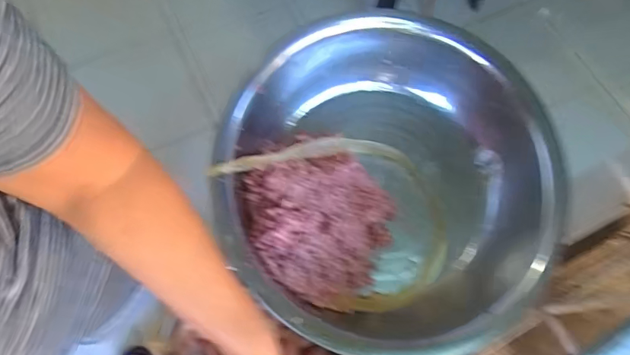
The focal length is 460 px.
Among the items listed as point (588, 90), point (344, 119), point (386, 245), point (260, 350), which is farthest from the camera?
point (588, 90)

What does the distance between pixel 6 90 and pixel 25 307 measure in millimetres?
215

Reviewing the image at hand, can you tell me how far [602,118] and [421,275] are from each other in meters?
0.975

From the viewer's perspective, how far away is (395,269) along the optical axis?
2.844 feet

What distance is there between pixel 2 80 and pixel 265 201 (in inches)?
22.06

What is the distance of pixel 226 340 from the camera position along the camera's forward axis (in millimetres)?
428

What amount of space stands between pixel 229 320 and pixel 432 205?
1.915ft

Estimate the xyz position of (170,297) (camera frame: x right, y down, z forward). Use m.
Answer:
(-0.128, 0.106, 0.416)

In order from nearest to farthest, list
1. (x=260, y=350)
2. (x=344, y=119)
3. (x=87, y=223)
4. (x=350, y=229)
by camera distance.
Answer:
(x=87, y=223)
(x=260, y=350)
(x=350, y=229)
(x=344, y=119)

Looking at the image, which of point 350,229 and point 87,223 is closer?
point 87,223

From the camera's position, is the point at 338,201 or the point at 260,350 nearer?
the point at 260,350

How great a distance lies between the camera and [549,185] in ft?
2.297

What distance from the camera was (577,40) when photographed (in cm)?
170.9

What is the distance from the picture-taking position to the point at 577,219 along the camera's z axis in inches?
55.08

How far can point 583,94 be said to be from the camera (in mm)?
1434

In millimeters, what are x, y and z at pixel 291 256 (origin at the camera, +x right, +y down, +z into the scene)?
(-37, 128, 752)

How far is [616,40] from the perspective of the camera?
5.492 ft

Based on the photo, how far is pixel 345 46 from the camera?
2.856ft

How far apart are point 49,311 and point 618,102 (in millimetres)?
1574

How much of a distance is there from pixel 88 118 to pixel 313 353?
84.7 cm

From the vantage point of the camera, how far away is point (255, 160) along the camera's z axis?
775 millimetres

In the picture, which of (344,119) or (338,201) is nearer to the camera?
(338,201)

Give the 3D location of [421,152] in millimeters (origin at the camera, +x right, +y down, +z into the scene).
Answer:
(225, -53, 948)
